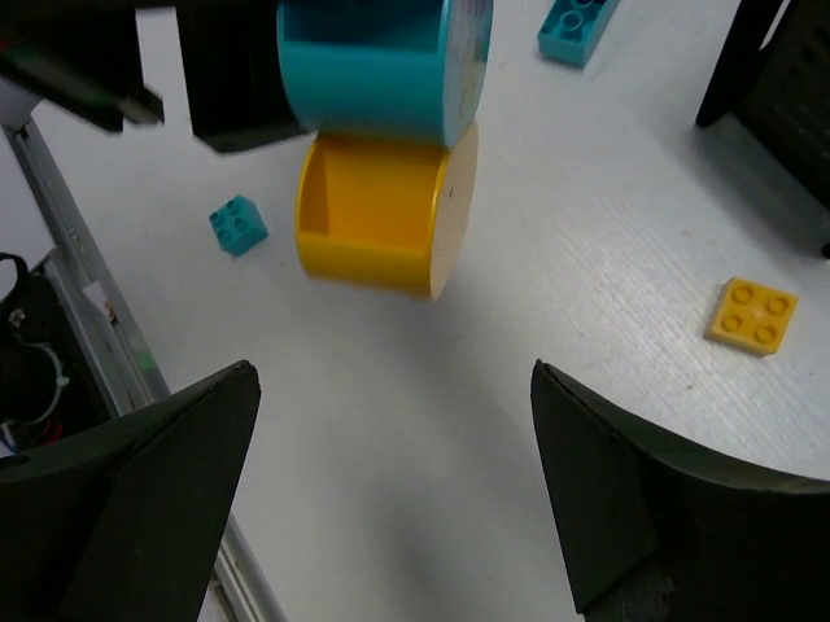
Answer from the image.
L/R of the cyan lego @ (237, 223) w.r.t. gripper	left
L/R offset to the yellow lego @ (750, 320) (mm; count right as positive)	179
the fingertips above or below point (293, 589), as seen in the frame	above
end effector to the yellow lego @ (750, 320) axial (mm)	83
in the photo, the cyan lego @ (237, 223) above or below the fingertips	above
